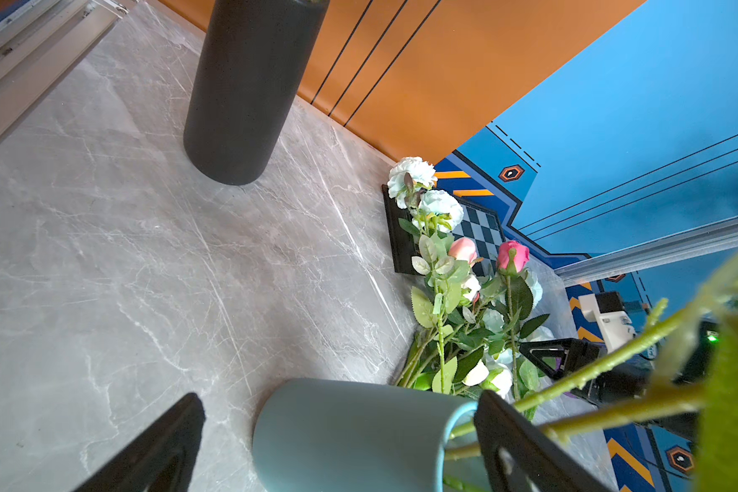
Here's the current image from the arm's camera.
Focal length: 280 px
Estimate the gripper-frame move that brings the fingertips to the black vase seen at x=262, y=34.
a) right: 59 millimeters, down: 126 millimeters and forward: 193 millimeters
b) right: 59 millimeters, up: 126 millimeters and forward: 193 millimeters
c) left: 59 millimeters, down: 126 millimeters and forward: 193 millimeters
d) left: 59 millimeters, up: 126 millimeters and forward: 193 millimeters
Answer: d)
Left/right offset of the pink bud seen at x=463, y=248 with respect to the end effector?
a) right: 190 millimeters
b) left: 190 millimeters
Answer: a)
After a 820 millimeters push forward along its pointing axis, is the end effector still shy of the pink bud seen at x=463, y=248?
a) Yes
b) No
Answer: b)
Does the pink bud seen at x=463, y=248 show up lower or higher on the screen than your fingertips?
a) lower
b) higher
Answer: b)
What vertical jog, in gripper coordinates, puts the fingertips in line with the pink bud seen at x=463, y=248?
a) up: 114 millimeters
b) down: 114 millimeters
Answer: b)
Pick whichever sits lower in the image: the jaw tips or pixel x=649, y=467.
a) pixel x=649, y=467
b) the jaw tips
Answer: a)
